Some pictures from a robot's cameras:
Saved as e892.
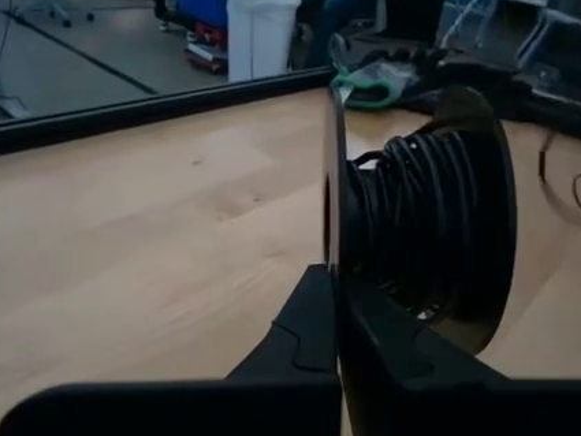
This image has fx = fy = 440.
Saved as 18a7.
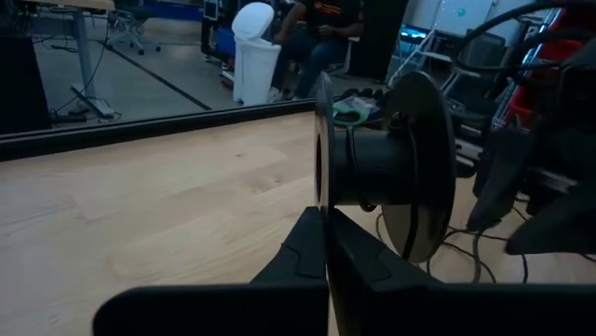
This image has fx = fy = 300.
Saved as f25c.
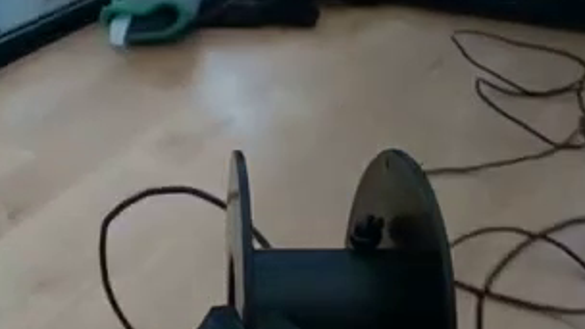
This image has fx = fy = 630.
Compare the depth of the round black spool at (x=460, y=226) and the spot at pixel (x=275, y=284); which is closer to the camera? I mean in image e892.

the round black spool at (x=460, y=226)

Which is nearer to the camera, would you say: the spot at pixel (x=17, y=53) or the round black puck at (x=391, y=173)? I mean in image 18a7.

the round black puck at (x=391, y=173)

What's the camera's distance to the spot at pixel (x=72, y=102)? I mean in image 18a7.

227 cm

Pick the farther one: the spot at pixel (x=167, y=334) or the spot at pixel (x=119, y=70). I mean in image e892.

the spot at pixel (x=119, y=70)

